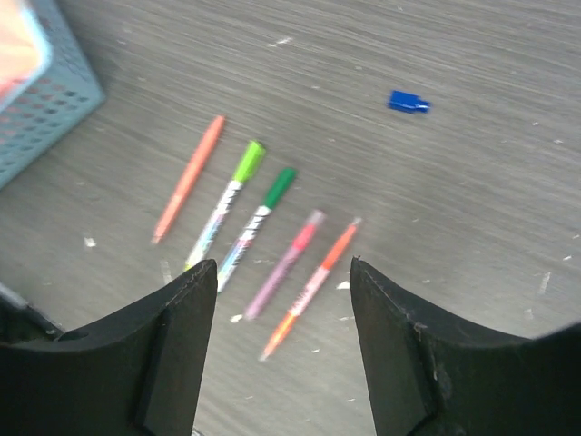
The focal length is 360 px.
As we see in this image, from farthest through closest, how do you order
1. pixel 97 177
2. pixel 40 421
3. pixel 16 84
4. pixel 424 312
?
pixel 97 177 → pixel 16 84 → pixel 424 312 → pixel 40 421

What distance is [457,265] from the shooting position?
28.8 cm

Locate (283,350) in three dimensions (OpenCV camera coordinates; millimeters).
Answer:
(-2, 115, 321)

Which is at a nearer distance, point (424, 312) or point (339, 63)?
point (424, 312)

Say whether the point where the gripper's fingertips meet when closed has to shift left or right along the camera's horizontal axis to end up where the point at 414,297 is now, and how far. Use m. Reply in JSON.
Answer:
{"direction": "right", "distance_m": 0.038}

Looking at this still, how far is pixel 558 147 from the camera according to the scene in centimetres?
27.6

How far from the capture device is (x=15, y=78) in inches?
12.75

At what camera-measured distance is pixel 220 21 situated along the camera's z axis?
367mm

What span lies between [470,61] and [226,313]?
311 millimetres

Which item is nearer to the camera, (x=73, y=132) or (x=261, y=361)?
(x=261, y=361)

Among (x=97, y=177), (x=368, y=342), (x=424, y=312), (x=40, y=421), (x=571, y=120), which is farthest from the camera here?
(x=97, y=177)

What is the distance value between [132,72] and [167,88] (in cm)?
5.1

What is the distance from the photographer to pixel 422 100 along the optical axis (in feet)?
0.982

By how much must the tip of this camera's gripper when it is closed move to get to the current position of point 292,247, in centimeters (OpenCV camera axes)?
(0.8, 0.5, 16.8)

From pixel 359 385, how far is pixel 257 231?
6.37 inches

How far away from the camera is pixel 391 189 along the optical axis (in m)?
0.307

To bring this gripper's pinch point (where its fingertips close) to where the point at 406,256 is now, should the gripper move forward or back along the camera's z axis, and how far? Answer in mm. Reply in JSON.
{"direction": "forward", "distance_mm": 150}

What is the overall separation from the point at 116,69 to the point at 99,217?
0.168m

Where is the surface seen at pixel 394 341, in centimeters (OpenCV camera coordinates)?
(2.7, 3.0, 8.8)

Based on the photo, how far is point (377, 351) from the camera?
105mm

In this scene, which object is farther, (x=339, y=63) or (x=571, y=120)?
(x=339, y=63)

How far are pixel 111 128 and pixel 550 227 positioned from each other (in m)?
0.430

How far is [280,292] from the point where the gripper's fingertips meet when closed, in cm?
18.3

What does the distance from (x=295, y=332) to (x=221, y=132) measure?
0.675 feet

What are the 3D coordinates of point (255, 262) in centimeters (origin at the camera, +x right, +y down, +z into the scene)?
(-2.8, 3.7, 33.5)

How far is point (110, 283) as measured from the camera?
37.7cm

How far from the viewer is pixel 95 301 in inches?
14.97
